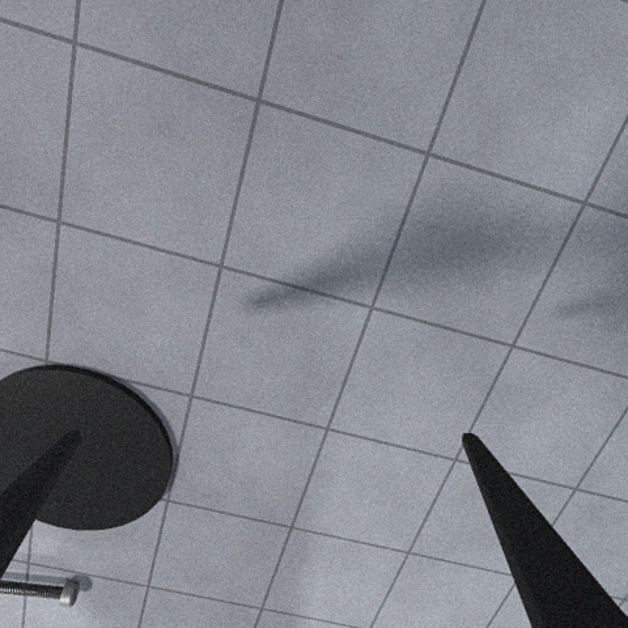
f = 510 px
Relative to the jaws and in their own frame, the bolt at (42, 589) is 0.12 metres to the left, 0.13 metres down and 0.05 metres forward.
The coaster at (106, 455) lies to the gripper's left.
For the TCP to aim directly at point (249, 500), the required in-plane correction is 0.02 metres to the left and 0.08 metres down.
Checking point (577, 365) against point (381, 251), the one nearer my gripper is point (381, 251).
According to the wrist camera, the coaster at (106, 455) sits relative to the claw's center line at 0.06 metres down.
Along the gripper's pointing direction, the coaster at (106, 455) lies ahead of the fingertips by 0.06 metres.
